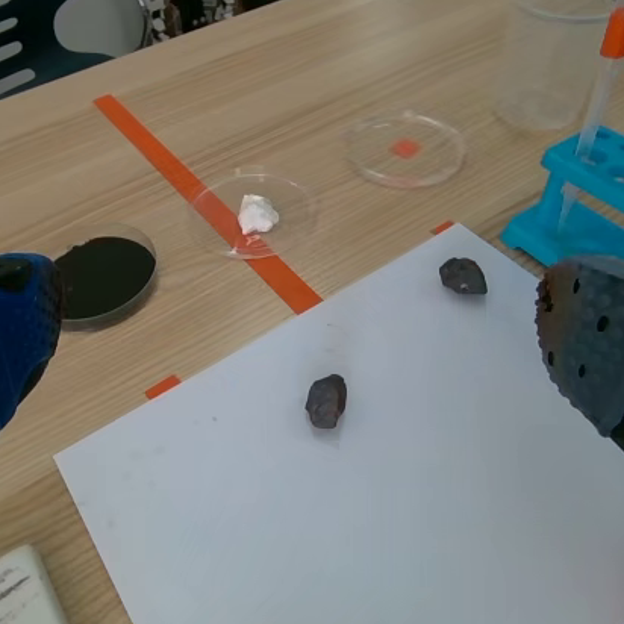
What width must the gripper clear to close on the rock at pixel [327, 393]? 20mm
